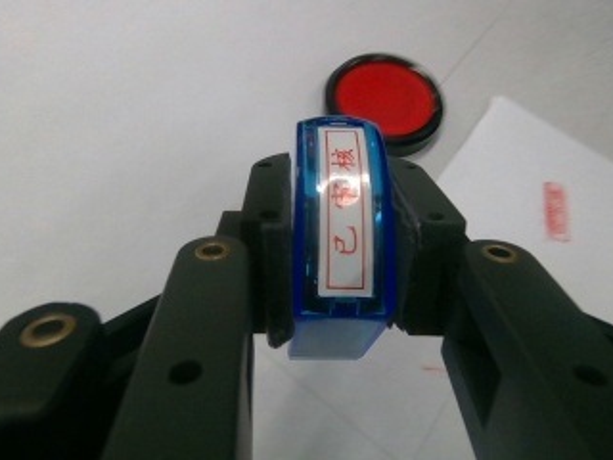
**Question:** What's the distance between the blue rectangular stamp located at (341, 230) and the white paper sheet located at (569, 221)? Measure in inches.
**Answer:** about 7.0 inches

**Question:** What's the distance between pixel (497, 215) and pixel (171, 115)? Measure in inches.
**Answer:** about 7.4 inches

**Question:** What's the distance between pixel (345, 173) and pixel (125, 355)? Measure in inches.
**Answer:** about 2.4 inches

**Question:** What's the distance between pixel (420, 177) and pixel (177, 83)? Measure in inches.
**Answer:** about 7.7 inches

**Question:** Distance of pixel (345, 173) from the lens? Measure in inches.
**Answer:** about 4.0 inches

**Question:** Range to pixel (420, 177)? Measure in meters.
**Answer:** about 0.107 meters

